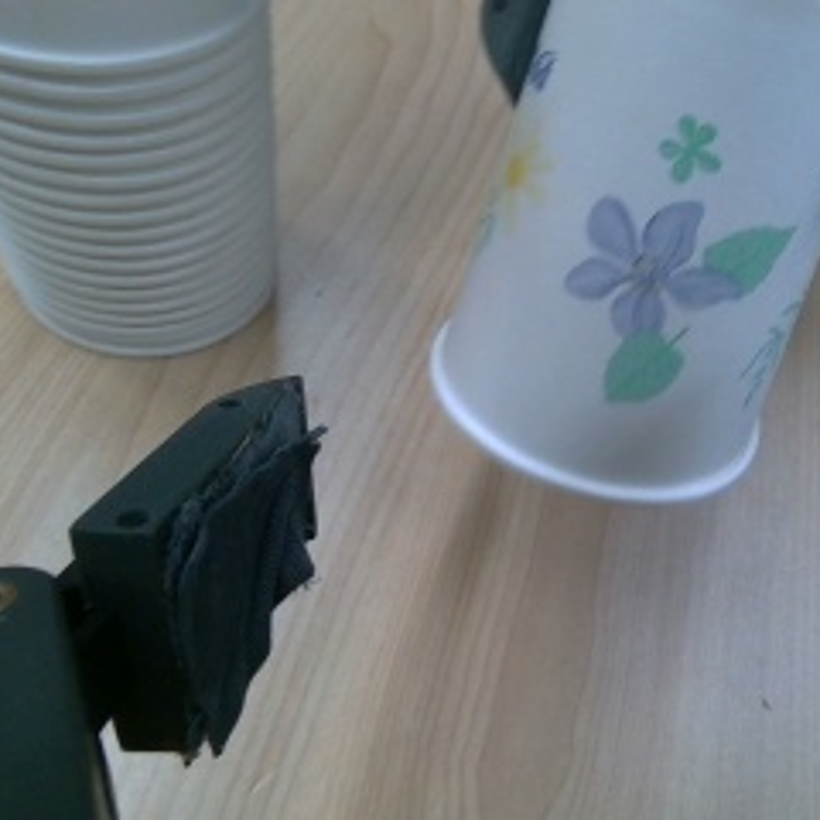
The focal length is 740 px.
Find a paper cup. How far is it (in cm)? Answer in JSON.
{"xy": [695, 107], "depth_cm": 10.0}
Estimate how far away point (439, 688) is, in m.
0.183
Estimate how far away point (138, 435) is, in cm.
19.7
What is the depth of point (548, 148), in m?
0.111
